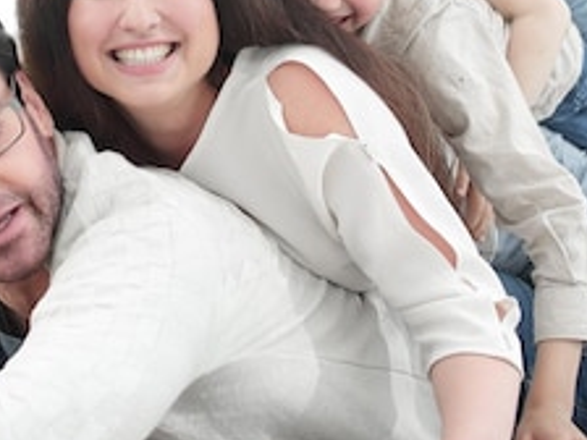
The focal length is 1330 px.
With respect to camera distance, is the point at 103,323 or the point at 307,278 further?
the point at 307,278

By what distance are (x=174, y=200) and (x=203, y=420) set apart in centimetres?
26

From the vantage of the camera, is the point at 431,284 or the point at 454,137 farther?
the point at 454,137

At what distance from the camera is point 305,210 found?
4.57ft

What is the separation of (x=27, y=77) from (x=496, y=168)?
554 mm

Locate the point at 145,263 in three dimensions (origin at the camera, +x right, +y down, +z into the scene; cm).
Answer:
(-13, 4, 117)

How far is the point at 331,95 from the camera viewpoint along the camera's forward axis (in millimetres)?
1329

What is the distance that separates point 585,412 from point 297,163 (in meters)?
0.69

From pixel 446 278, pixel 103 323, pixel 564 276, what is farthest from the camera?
pixel 564 276

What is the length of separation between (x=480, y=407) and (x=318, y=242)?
0.27 m

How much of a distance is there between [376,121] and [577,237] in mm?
352

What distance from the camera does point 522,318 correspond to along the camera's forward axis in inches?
70.4

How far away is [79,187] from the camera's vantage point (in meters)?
1.31

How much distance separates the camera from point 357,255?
1.35 meters

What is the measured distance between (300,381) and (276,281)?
0.36 feet

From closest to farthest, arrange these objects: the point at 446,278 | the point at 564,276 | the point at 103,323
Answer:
the point at 103,323, the point at 446,278, the point at 564,276

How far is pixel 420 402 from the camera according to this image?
59.5 inches

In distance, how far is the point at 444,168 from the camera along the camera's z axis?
1.55 m

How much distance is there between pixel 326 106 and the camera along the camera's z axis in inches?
52.2

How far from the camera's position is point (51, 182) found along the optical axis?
1331 millimetres

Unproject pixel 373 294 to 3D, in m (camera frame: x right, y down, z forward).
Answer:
(0.09, 0.08, 1.53)

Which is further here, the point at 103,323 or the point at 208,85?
the point at 208,85

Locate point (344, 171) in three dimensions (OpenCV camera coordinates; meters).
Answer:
(0.05, -0.05, 1.30)
